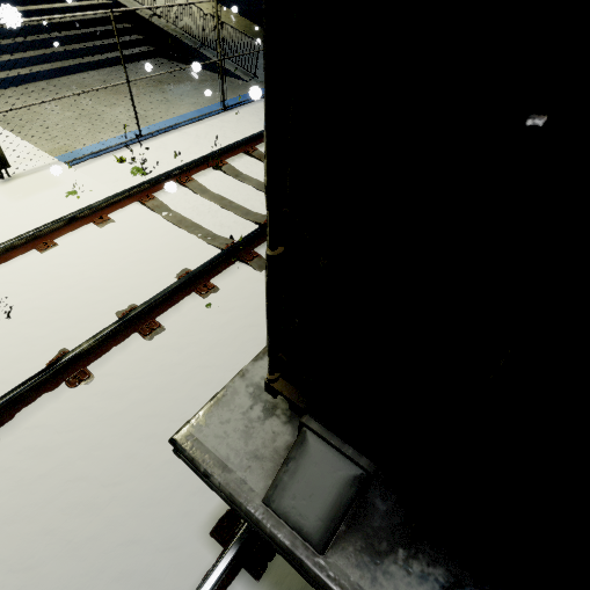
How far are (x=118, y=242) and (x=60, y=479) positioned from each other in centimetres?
290

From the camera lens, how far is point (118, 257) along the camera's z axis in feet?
14.9

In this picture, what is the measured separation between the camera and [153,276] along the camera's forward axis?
4.34 metres

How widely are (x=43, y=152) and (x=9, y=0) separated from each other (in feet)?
25.4

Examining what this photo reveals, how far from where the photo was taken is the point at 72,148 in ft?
22.6

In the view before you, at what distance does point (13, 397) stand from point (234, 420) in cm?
249

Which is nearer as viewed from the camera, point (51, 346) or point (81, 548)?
point (81, 548)

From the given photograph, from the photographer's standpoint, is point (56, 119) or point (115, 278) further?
point (56, 119)

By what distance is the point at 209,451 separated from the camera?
60.6 inches

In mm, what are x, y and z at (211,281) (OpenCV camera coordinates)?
(-986, -169, 4338)

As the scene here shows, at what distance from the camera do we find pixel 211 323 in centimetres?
389

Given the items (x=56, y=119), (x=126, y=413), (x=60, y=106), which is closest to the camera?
(x=126, y=413)

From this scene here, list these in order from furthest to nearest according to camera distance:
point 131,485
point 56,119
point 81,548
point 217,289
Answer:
point 56,119 → point 217,289 → point 131,485 → point 81,548

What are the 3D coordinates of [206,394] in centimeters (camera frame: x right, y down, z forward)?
(-79, 88, 332)

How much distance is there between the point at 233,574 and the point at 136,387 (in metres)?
1.67

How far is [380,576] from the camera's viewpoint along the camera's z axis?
1280mm

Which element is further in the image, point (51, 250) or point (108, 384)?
point (51, 250)

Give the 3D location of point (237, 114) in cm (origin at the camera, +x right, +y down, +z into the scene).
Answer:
(-127, -395, 798)

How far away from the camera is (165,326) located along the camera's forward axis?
3.84 metres

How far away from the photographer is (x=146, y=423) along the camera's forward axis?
3.10 m

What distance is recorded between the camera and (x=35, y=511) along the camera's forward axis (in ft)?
8.56

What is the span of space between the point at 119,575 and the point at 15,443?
137 cm

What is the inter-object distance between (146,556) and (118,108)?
29.8 feet
